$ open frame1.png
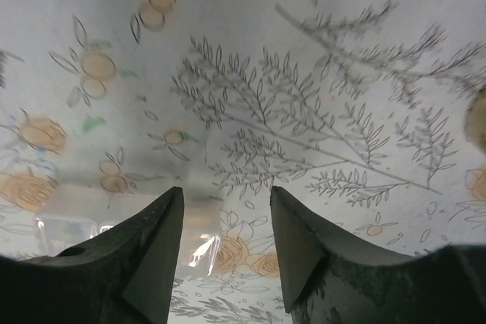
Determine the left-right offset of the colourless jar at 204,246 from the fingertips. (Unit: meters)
0.013 metres left

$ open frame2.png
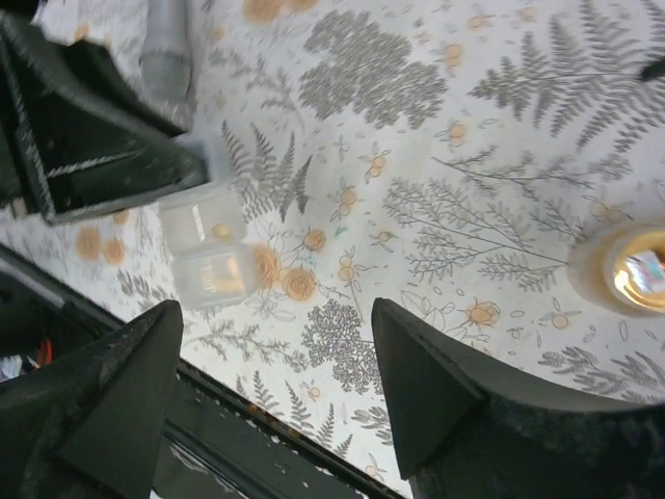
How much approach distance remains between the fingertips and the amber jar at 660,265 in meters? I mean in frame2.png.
0.043 metres

